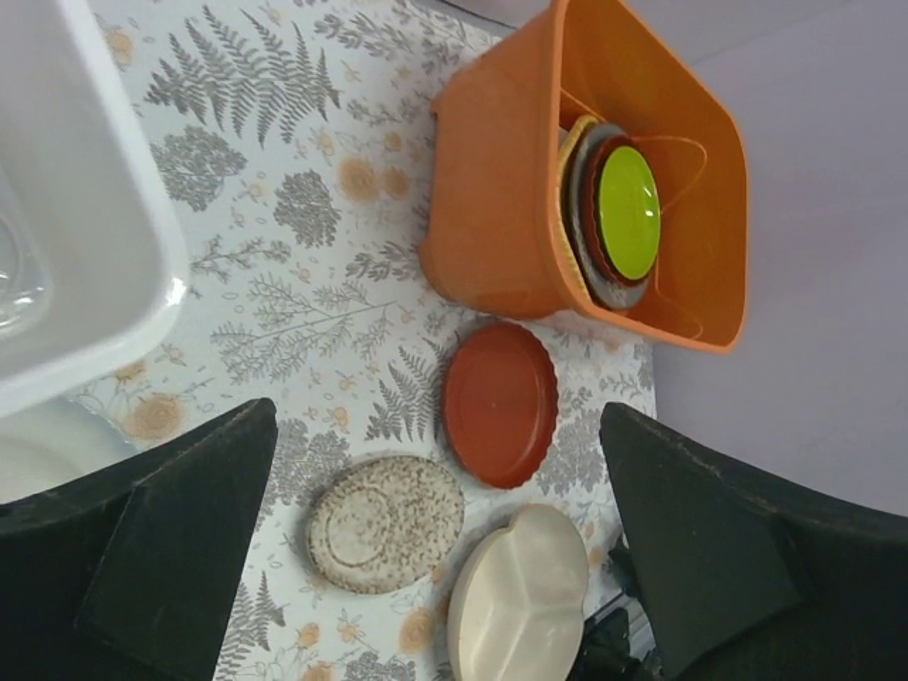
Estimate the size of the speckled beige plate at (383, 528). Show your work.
Actual span ≈ 14.7 cm
Edge pixels: (325, 577), (447, 472)
Apparent span = √((447 - 325)² + (577 - 472)²) = 161 px
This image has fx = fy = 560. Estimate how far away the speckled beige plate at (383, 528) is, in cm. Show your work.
Distance from the camera = focal length × actual span / apparent span = 560 × 14.7 / 161 = 51.1 cm
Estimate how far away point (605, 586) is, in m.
0.728
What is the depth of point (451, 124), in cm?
49.8
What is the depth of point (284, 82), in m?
0.435
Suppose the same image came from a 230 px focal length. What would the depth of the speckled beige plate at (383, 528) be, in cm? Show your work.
Distance from the camera = focal length × actual span / apparent span = 230 × 14.7 / 161 = 21.0 cm
